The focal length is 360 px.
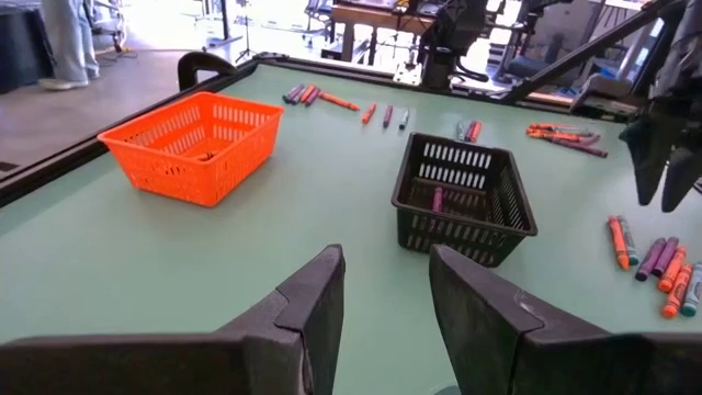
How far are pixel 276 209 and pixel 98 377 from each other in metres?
0.365

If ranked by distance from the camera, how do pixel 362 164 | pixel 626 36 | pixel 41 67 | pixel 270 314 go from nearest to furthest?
pixel 270 314 → pixel 362 164 → pixel 626 36 → pixel 41 67

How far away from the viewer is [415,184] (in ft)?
1.421

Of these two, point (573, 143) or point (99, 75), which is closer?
point (573, 143)

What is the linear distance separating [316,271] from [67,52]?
318.1 cm

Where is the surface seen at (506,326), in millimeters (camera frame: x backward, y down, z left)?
(-62, 22, -27)

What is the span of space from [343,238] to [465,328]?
0.283 metres

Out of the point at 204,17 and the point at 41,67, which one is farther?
the point at 204,17

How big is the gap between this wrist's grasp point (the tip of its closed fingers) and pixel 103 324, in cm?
24.3

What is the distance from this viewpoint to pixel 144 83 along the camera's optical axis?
260.9 centimetres

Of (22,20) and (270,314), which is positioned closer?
(270,314)

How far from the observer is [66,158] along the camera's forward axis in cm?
39.8

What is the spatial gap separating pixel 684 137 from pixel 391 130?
374 mm

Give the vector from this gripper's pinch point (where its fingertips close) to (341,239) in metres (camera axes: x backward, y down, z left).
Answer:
(-0.247, 0.021, 0.023)

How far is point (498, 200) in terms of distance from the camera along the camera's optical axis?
1.262ft

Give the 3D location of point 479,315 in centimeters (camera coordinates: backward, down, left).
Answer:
(-7.2, 2.4, -2.6)

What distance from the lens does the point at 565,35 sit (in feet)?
8.274

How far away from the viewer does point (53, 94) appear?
223.0 cm

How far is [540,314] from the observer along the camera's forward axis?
6.4cm

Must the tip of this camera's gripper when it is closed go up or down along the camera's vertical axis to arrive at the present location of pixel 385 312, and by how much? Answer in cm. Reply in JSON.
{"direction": "down", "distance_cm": 7.2}

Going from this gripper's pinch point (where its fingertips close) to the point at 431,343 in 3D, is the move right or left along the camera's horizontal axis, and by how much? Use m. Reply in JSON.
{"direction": "right", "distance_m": 0.048}

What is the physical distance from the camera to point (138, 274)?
290 millimetres

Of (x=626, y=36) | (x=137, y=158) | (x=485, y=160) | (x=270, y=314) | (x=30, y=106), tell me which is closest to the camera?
(x=270, y=314)

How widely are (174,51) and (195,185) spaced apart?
3.818m

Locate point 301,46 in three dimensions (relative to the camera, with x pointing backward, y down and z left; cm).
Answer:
(-317.4, -136.9, 48.0)

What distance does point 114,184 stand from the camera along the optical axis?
1.286ft
